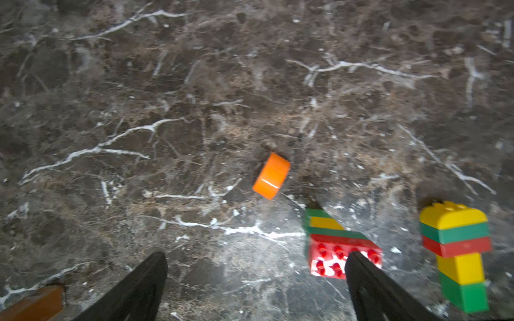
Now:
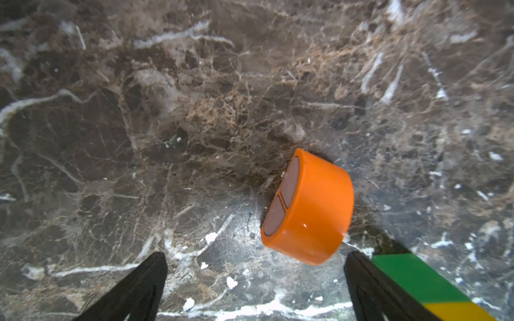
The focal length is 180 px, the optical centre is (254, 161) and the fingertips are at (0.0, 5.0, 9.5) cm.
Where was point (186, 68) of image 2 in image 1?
[231, 115]
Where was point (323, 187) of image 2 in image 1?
[276, 164]
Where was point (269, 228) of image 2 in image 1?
[255, 181]
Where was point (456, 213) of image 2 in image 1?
[344, 192]
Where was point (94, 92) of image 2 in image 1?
[193, 119]
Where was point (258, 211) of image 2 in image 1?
[252, 178]
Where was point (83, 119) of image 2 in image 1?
[186, 129]
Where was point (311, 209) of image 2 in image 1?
[270, 174]
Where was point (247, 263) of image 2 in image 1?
[244, 203]
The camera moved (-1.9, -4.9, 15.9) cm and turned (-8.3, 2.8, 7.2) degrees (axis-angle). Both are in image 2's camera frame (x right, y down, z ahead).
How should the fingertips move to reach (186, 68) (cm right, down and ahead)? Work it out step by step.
In image 1: (231, 115)
Lens distortion: small
Without the rotation = (231, 115) rotated by (8.3, -2.8, -7.2) degrees = (213, 90)
Disparity in x = 213 - 186 = 27 px
Pixels from centre = 213 - 254 = -41 px
Depth = (focal length · move right - pixels from centre · move ahead) / disparity = (180 · (-1.9) - (-41) · 15.9) / 27 = (-342 - (-651.9)) / 27 = 309.9 / 27 = 11.5 cm
Right of the camera ≈ -4.3 cm
Down from the camera ≈ -5.6 cm
Offset = (right, down, depth) - fingertips = (-4.3, -5.6, 11.5) - (0.0, 5.0, 9.5) = (-4.3, -10.6, 2.0) cm
Between the fingers? no
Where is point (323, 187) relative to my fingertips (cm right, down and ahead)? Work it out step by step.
In image 1: (276, 164)
Lens distortion: small
Without the rotation = (276, 164) rotated by (8.3, -2.8, -7.2) degrees = (266, 136)
Disparity in x = 266 - 323 = -57 px
Pixels from centre = 266 - 254 = 12 px
Depth = (focal length · move right - pixels from centre · move ahead) / disparity = (180 · (-1.9) - 12 · 15.9) / (-57) = (-342 - 190.8) / (-57) = -532.8 / (-57) = 9.3 cm
Right of the camera = (x - centre x) · depth / focal length = (323 - 254) · 9.3 / 180 = 3.6 cm
Down from the camera = (y - centre y) · depth / focal length = (187 - 161) · 9.3 / 180 = 1.3 cm
Offset = (right, down, depth) - fingertips = (3.6, 1.3, 9.3) - (0.0, 5.0, 9.5) = (3.6, -3.7, -0.2) cm
Between the fingers? no
